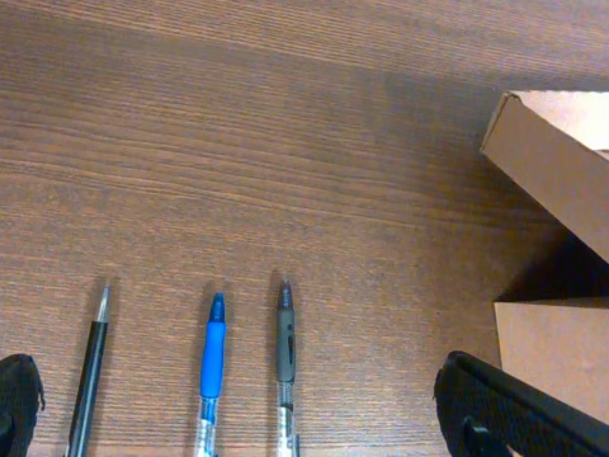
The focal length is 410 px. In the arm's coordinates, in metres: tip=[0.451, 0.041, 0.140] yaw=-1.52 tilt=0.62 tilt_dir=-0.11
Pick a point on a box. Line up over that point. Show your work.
Box: pixel (567, 151)
Going straight down, the gripper lands at: (214, 327)
Error right in the image ≈ 0.174 m
Error up in the image ≈ 0.090 m
Image right, in the arm's axes = (cos(yaw), sin(yaw)) = (cos(-1.52), sin(-1.52)) = (0.051, -0.999)
Image up, in the arm's axes = (-sin(yaw), cos(yaw)) = (0.999, 0.051)
Move = error right × image right + error up × image up = 0.174 × (0.051, -0.999) + 0.090 × (0.999, 0.051) = (0.099, -0.169) m
Target = tip + move = (0.451, 0.041) + (0.099, -0.169) = (0.550, -0.128) m
Length of the move = √(0.099² + (-0.169)²) = 0.196 m
Lined up before the move (within 0.02 m)? 0.196 ≥ 0.02, so no
